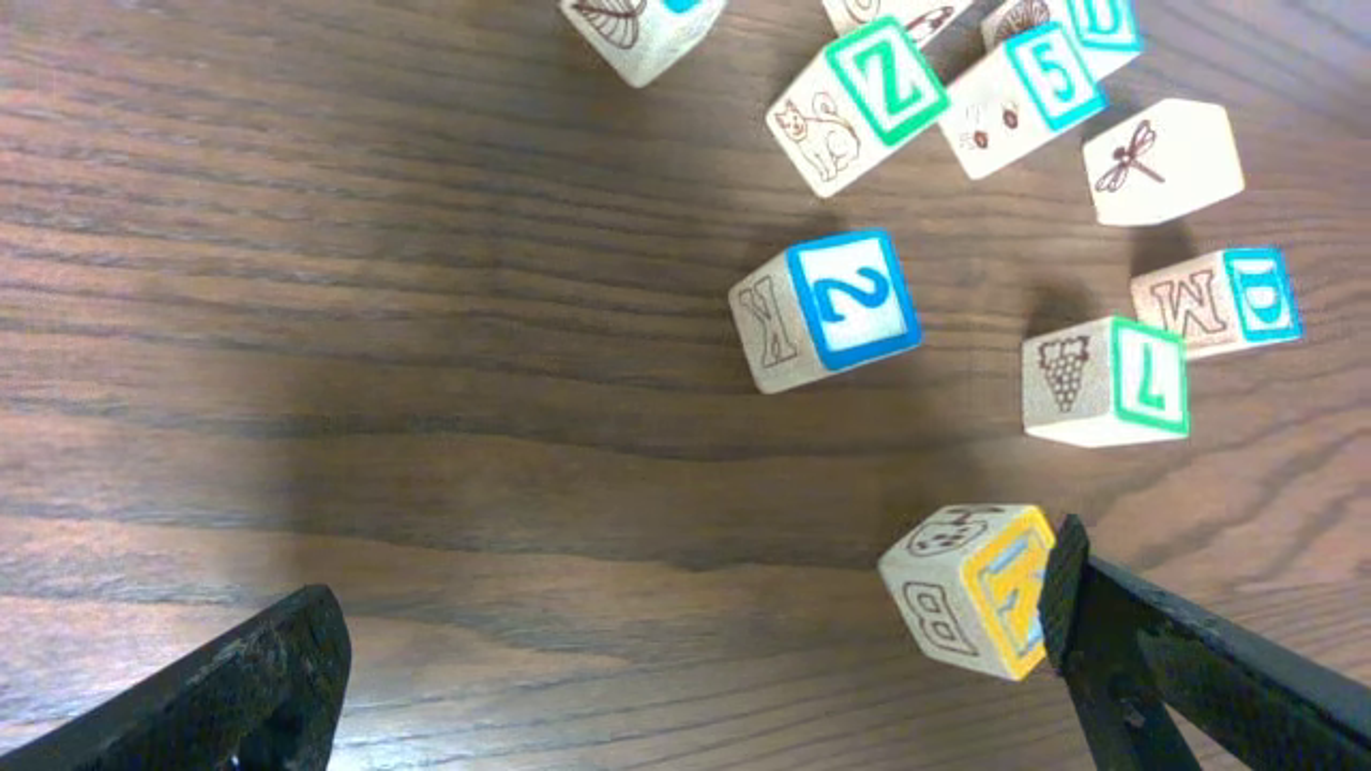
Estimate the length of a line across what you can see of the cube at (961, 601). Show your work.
Physical size ≈ 3.9 cm
Edges: (957, 664), (969, 506)
Size in the image = sqrt((969 - 957)^2 + (664 - 506)^2) = 158 px
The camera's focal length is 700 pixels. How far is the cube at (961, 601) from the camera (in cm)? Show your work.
Depth = focal length * physical size / size in the image = 700 * 3.9 / 158 = 17.3 cm
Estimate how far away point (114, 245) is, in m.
0.14
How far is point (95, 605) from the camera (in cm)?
12.4
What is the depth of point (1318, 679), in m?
0.06
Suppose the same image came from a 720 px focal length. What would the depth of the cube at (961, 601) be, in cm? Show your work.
Depth = focal length * physical size / size in the image = 720 * 3.9 / 158 = 17.8 cm
